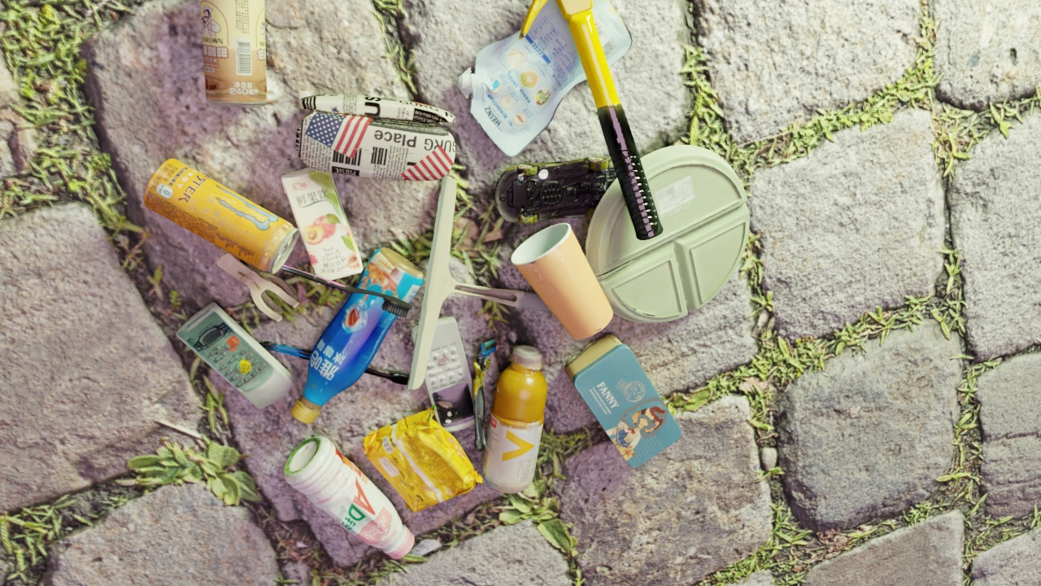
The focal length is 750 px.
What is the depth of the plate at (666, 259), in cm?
90.9
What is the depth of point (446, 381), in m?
0.915
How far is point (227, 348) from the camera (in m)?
0.846
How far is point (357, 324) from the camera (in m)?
0.820
